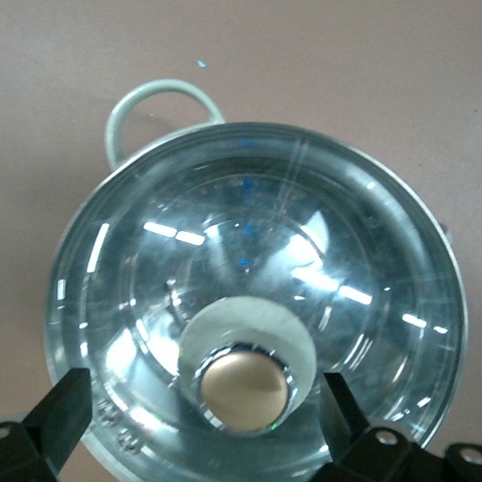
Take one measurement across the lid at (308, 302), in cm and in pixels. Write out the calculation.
True size ≈ 23.5 cm
Edge pixels: (48, 302), (464, 302)
Size in pixels = 464 − 48 = 416 px
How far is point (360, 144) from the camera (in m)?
0.335
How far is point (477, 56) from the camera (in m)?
0.321
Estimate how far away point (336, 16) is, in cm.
32.2
